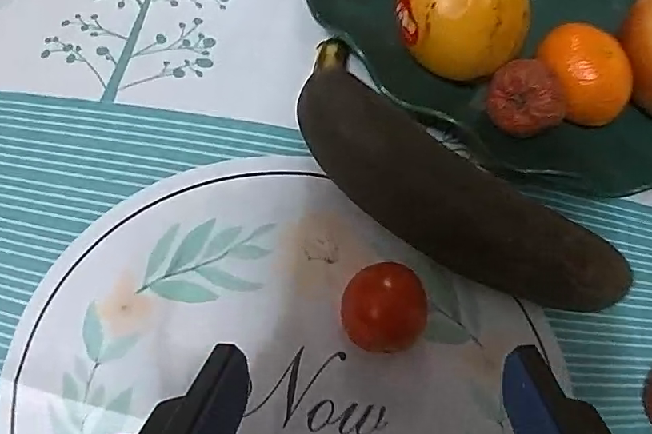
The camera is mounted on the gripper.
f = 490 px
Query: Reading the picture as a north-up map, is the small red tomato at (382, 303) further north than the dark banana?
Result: no
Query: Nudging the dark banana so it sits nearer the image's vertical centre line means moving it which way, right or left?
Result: left
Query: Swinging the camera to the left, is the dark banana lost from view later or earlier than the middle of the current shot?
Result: earlier
